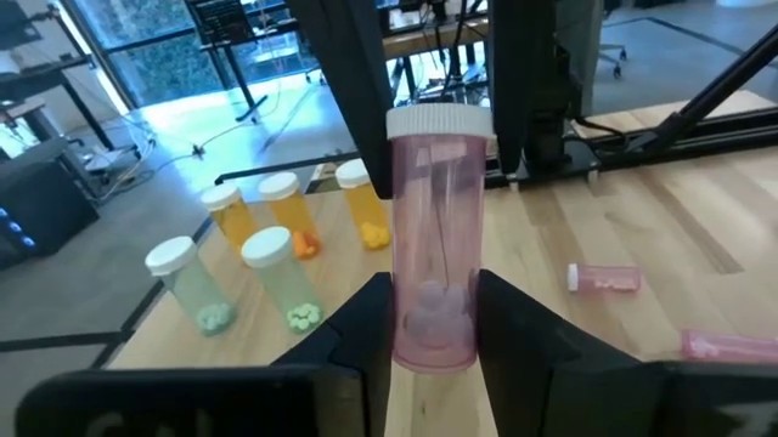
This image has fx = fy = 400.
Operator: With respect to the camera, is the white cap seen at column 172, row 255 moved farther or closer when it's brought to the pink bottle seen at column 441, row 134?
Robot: closer
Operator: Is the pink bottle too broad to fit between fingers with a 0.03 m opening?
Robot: no
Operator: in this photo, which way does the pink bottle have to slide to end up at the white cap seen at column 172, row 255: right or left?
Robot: left
